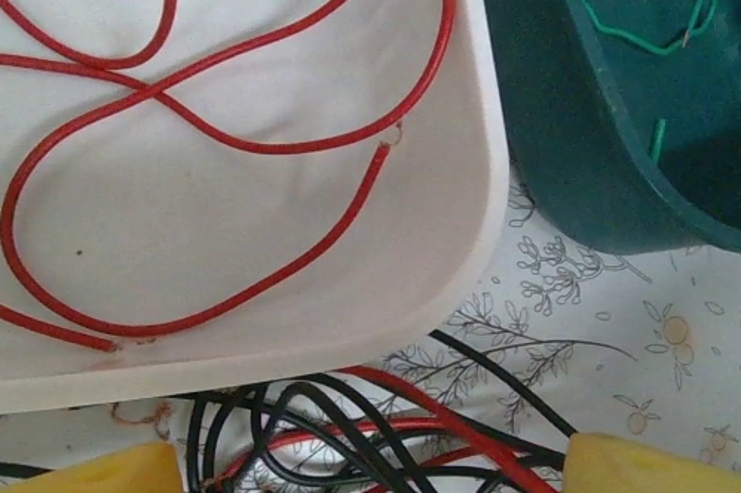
closer to gripper tips (the teal bin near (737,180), the white tray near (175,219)) - The white tray.
